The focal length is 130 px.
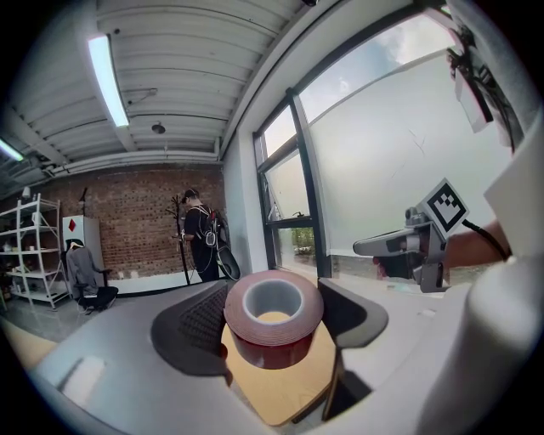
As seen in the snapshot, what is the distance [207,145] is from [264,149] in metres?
1.470

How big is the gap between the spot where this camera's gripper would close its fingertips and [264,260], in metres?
1.814

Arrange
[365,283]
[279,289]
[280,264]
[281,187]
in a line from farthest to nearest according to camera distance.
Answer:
[280,264], [281,187], [365,283], [279,289]

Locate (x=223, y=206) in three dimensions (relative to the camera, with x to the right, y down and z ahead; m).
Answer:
(-1.033, -0.239, 2.733)

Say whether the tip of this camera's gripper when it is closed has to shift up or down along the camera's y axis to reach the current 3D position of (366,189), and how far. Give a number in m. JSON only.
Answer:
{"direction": "up", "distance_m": 0.250}

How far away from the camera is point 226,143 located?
224.2 centimetres

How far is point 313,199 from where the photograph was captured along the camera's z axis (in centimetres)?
108.6

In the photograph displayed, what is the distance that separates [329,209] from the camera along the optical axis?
108.6 centimetres

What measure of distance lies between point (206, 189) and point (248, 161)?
4.206ft

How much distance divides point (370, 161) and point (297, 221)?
85.8 cm

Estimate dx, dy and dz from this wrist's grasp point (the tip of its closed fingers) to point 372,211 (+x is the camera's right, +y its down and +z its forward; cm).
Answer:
(72.3, -9.4, 66.7)

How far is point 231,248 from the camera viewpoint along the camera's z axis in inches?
104.43

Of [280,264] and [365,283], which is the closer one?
[365,283]

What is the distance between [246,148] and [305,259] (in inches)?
71.54

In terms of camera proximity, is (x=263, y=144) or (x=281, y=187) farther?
(x=263, y=144)

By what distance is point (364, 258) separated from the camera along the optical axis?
0.871 metres

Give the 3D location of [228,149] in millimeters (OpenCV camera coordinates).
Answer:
(-849, -1358, 2321)

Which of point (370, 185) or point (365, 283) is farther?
point (365, 283)

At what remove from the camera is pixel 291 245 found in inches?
67.44

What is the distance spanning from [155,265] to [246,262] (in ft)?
6.015

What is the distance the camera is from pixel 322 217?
42.44 inches

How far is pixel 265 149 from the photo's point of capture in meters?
1.947

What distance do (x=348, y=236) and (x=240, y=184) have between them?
1503mm

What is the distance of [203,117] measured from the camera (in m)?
1.662

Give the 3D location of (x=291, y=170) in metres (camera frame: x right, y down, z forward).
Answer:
(0.246, -0.563, 1.487)

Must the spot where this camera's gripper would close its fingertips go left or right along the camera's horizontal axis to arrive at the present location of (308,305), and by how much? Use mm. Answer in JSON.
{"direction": "right", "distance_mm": 22}

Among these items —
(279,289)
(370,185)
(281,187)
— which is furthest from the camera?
(281,187)
